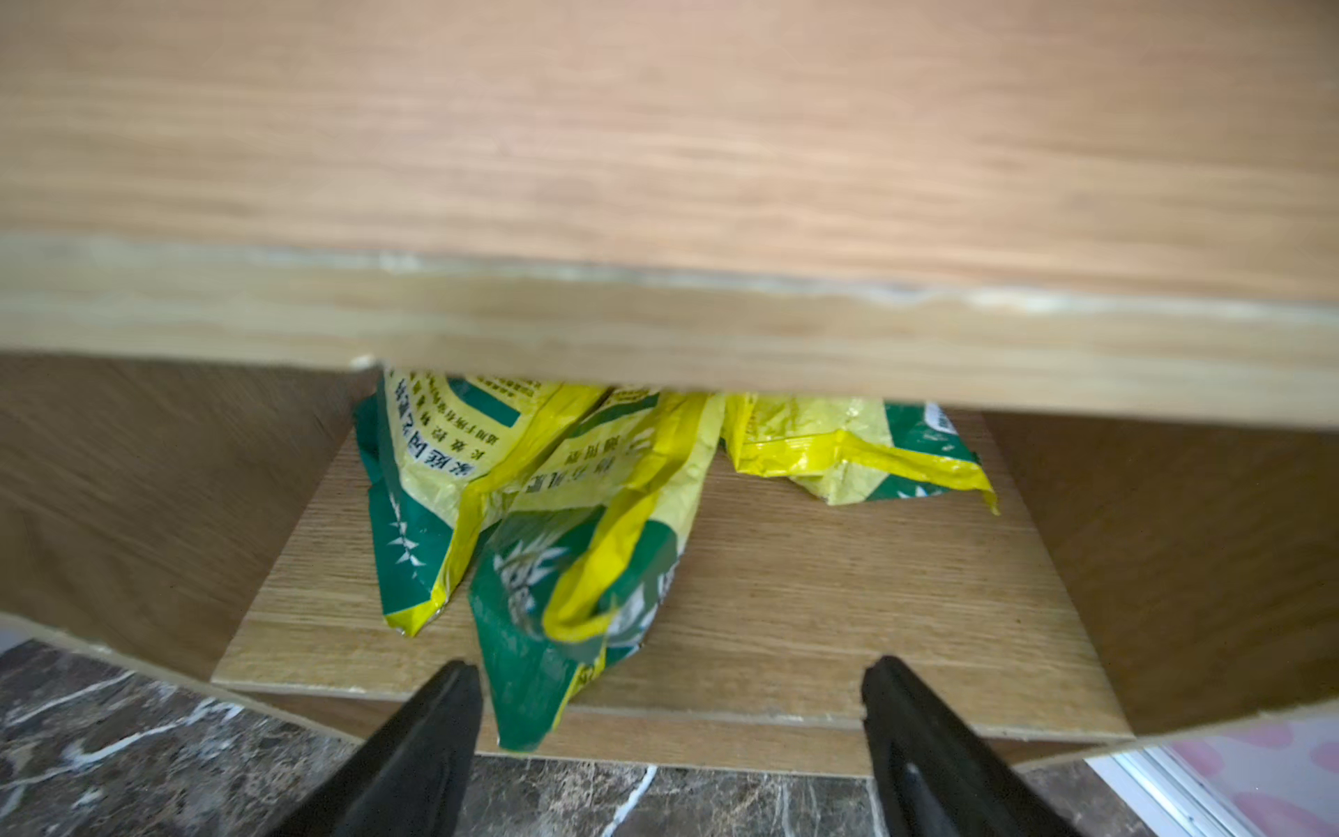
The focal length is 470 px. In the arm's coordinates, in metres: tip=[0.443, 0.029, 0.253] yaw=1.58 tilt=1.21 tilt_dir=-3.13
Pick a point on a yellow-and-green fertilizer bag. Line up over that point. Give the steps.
Yellow-and-green fertilizer bag: pixel (579, 543)
Spot straight below the gripper: (667, 688)
Gap right in the picture ≈ -0.018 m
Gap up in the picture ≈ 0.020 m
Picture right, in the arm's axes = (cos(yaw), sin(yaw)) = (cos(1.58), sin(1.58)) = (-0.009, 1.000)
Picture up, in the arm's axes = (-sin(yaw), cos(yaw)) = (-1.000, -0.009)
Move = gap right × picture right + gap up × picture up = -0.018 × (-0.009, 1.000) + 0.020 × (-1.000, -0.009) = (-0.020, -0.018) m
Target = tip + move = (0.443, 0.029) + (-0.020, -0.018) = (0.423, 0.011) m
Distance to move = √((-0.020)² + (-0.018)²) = 0.027 m
Lined up before moving (within 0.02 m)? 0.027 ≥ 0.02, so no
